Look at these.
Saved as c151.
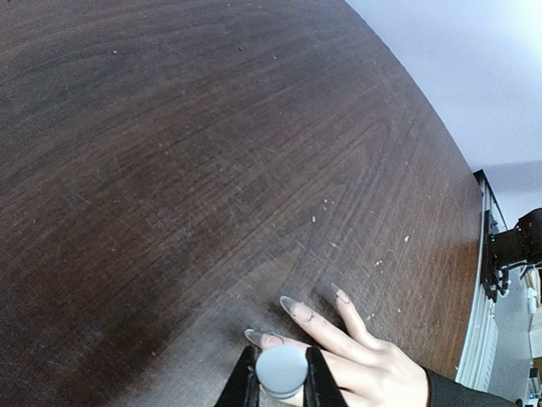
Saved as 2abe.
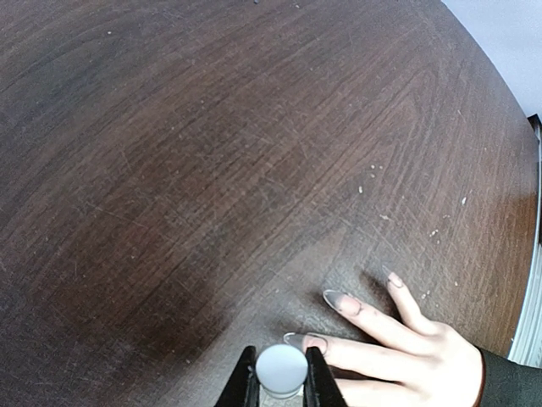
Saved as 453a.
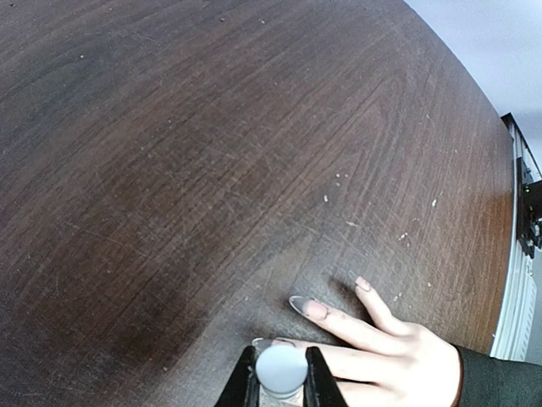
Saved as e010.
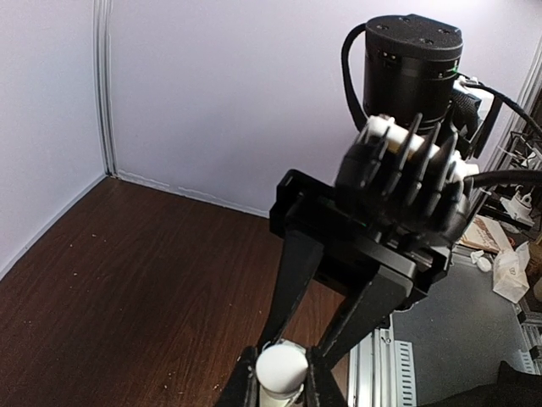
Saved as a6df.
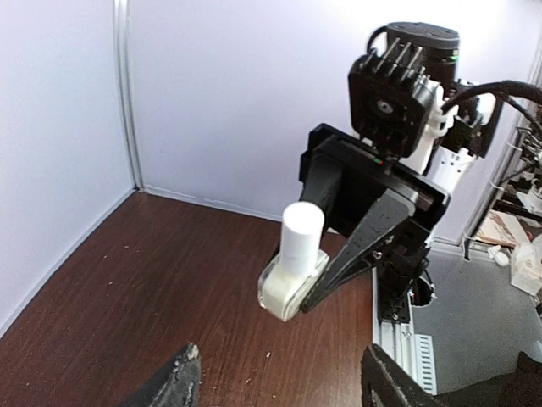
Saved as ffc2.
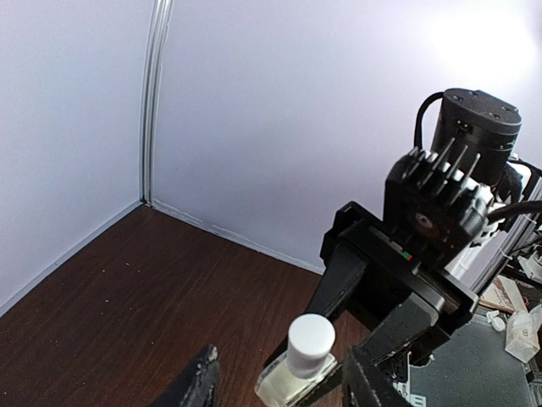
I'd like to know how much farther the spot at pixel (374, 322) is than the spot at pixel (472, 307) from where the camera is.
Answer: 4.4 cm.
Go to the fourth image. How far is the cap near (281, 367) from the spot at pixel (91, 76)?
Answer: 80.5 cm.
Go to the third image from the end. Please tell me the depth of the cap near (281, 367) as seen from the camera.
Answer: 7.7 cm.
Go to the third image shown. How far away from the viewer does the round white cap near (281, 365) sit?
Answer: 7.5 cm.
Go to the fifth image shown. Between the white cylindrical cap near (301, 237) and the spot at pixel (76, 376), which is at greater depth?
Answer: The spot at pixel (76, 376).
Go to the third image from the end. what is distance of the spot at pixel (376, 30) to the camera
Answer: 12.6 cm.
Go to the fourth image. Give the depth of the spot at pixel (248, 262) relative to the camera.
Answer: 58.0 cm.
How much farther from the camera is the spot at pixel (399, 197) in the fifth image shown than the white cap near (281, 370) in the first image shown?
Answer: 7.1 cm.
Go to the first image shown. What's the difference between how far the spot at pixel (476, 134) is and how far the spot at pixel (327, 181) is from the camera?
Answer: 26.9 cm.
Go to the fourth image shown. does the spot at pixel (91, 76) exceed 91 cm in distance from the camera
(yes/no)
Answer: No.
